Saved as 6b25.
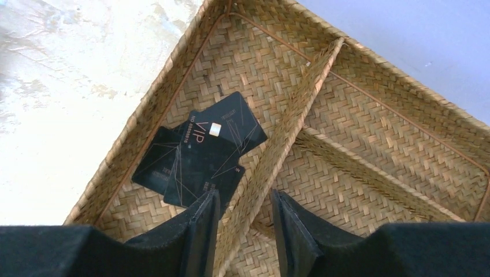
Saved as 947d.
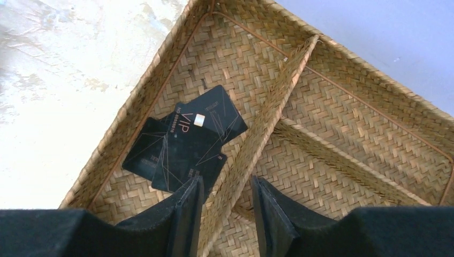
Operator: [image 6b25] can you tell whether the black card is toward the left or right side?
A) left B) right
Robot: A
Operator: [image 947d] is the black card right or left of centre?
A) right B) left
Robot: B
